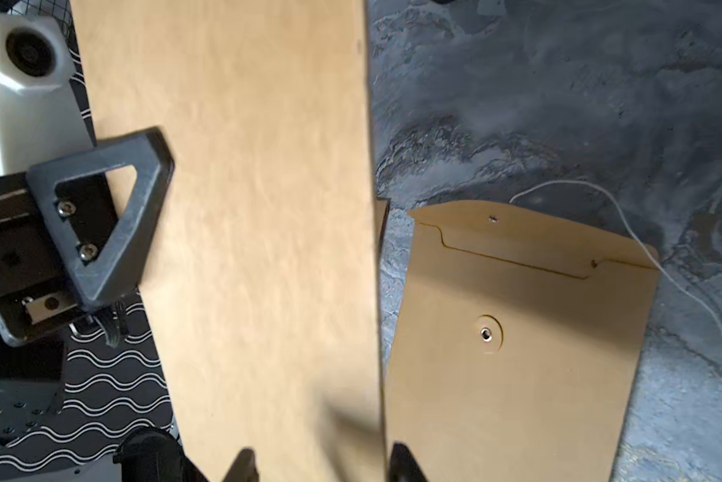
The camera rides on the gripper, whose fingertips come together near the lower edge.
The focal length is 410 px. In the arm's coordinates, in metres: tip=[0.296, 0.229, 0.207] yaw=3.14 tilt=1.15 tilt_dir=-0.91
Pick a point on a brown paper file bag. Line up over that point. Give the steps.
Brown paper file bag: at (527, 292)
Spot straight below the gripper: (348, 469)
Gap right in the picture ≈ -0.048 m, after correcting for the viewing angle (in raw pixels, the point is right of the landing spot)
Gap up in the picture ≈ 0.075 m
Picture right, in the arm's axes = (cos(yaw), sin(yaw)) = (cos(3.14), sin(3.14)) = (-1.000, 0.002)
Picture up, in the arm's axes = (-sin(yaw), cos(yaw)) = (-0.002, -1.000)
Move = gap right × picture right + gap up × picture up = -0.048 × (-1.000, 0.002) + 0.075 × (-0.002, -1.000) = (0.048, -0.075) m
New position = tip + move = (0.296, 0.229) + (0.048, -0.075) = (0.344, 0.154) m
Length of the move = √(0.048² + (-0.075)²) = 0.089 m
Lined up before moving (within 0.02 m)? 0.089 ≥ 0.02, so no
